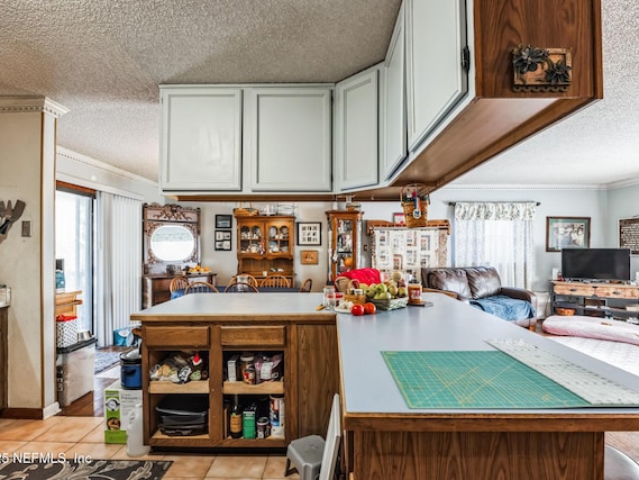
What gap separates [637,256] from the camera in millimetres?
5688

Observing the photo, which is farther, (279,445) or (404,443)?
(279,445)

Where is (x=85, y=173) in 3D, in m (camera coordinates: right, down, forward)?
(-2.82, -0.80, 4.43)

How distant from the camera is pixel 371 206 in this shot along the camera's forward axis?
6.30m

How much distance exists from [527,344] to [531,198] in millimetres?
5951

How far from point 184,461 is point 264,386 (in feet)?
2.09

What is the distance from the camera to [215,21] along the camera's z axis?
5.81 feet

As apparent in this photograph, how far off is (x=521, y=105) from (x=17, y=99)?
336 cm

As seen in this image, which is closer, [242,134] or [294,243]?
[242,134]

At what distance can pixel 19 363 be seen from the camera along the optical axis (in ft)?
8.93

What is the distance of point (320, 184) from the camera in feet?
8.07

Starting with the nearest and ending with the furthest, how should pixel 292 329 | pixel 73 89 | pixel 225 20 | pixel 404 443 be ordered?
pixel 404 443 → pixel 225 20 → pixel 292 329 → pixel 73 89

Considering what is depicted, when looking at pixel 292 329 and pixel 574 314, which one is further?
pixel 574 314

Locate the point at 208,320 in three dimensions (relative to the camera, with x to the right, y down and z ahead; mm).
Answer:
(-644, 469, 2115)

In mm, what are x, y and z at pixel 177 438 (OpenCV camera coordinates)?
(-834, 1173, 2155)

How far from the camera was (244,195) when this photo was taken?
8.23 feet

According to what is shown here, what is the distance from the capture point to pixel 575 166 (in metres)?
4.94

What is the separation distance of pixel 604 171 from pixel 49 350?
22.6 feet

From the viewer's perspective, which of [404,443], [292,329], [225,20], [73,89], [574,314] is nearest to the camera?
[404,443]

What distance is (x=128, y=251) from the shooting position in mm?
5277

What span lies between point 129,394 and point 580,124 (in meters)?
4.22

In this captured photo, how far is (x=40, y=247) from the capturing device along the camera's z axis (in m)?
2.75

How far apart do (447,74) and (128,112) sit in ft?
9.11
